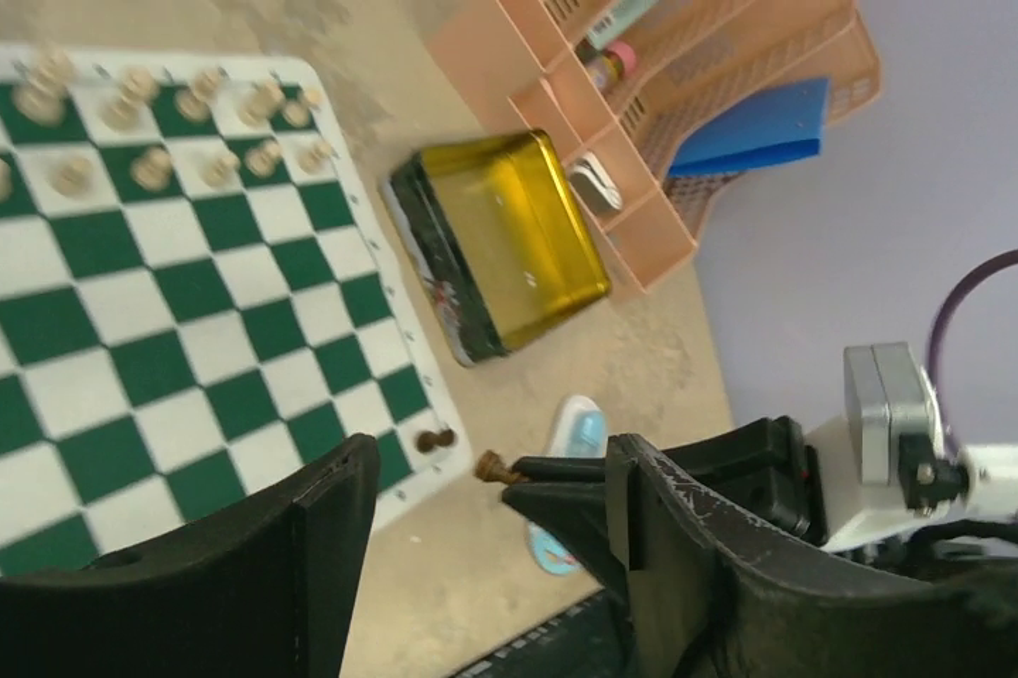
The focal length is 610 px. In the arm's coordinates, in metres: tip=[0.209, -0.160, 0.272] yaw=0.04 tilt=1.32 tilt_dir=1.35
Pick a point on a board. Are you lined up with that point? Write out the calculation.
Board: at (176, 332)
Going straight down, the gripper lands at: (168, 519)
Error right in the image ~ -0.017 m
Error up in the image ~ 0.102 m
Image right, in the arm's axes = (cos(yaw), sin(yaw)) = (cos(0.04), sin(0.04)) = (0.999, 0.040)
Image up, in the arm's axes = (-sin(yaw), cos(yaw)) = (-0.040, 0.999)
Move = error right * image right + error up * image up = -0.017 * (0.999, 0.040) + 0.102 * (-0.040, 0.999) = (-0.021, 0.101) m
New position = tip + move = (0.209, -0.160) + (-0.021, 0.101) = (0.188, -0.059) m
Distance to move = sqrt((-0.021)**2 + 0.101**2) = 0.103 m
Lined up (within 0.02 m)? 0.103 >= 0.02, so no
